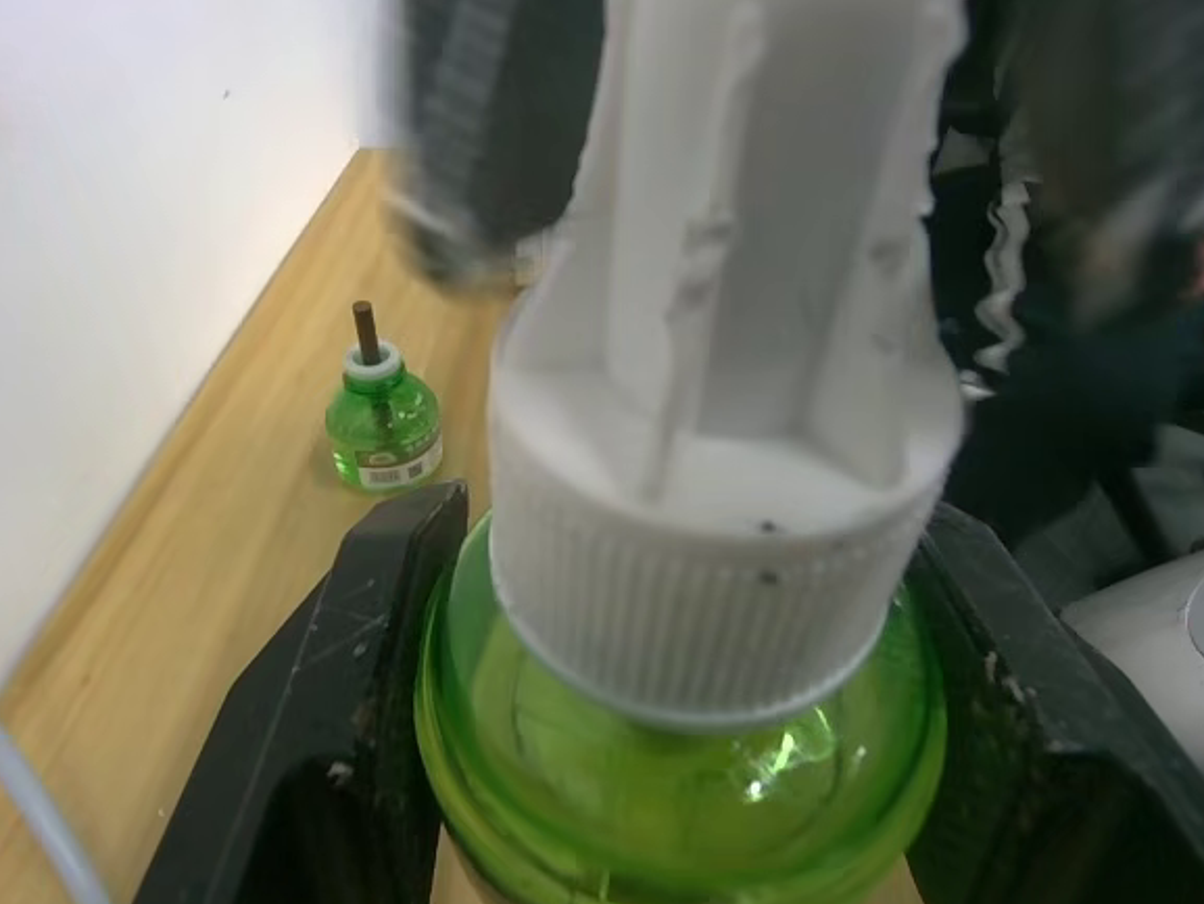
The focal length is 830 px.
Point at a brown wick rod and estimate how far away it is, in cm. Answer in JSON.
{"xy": [364, 320], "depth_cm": 29.9}
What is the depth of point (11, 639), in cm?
27.0
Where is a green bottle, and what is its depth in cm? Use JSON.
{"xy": [597, 821], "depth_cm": 6.0}
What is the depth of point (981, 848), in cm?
6.2
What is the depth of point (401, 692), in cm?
6.4
